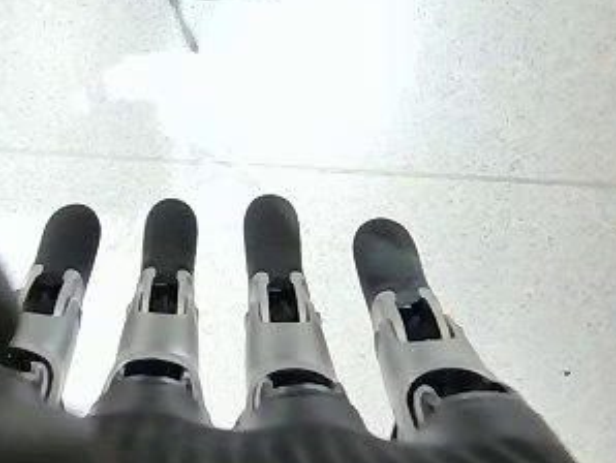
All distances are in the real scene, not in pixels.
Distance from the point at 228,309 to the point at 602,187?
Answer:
Just about 36.7 cm.
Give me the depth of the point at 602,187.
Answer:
I'd say 64.4 cm.
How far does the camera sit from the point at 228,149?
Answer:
The depth is 58.2 cm.
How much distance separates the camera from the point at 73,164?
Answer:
56.1 cm from the camera.
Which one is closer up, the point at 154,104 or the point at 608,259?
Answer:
That's the point at 154,104.
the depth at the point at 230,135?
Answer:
Looks like 57.8 cm.
